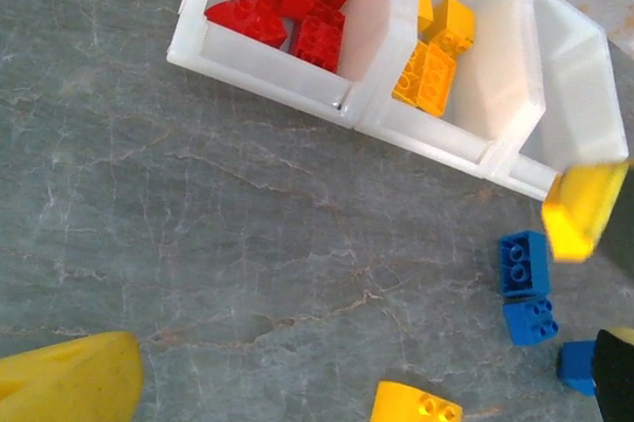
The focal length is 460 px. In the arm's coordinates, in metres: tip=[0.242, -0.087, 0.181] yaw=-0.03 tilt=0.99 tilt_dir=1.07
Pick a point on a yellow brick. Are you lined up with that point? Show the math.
Yellow brick: at (429, 12)
Going straight down, the gripper lands at: (170, 364)
Offset right in the picture ≈ 0.157 m
Offset up in the picture ≈ 0.269 m
Picture right, in the arm's axes = (cos(yaw), sin(yaw)) = (cos(-0.03), sin(-0.03)) = (1.000, -0.030)
Picture up, in the arm's axes = (-sin(yaw), cos(yaw)) = (0.030, 1.000)
Move = offset right * picture right + offset up * picture up = 0.157 * (1.000, -0.030) + 0.269 * (0.030, 1.000) = (0.165, 0.264) m
Target = tip + move = (0.242, -0.087) + (0.165, 0.264) = (0.407, 0.177) m
Length of the move = sqrt(0.165^2 + 0.264^2) = 0.311 m
Lined up (within 0.02 m)? 0.311 >= 0.02, so no
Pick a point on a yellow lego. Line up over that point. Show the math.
Yellow lego: at (412, 419)
Going straight down, the gripper lands at: (170, 364)
Offset right in the picture ≈ 0.137 m
Offset up in the picture ≈ -0.031 m
Picture right, in the arm's axes = (cos(yaw), sin(yaw)) = (cos(-0.03), sin(-0.03)) = (1.000, -0.030)
Picture up, in the arm's axes = (-sin(yaw), cos(yaw)) = (0.030, 1.000)
Move = offset right * picture right + offset up * picture up = 0.137 * (1.000, -0.030) + (-0.031) * (0.030, 1.000) = (0.136, -0.035) m
Target = tip + move = (0.242, -0.087) + (0.136, -0.035) = (0.378, -0.122) m
Length of the move = sqrt(0.136^2 + (-0.035)^2) = 0.140 m
Lined up already (within 0.02 m)? 0.140 >= 0.02, so no
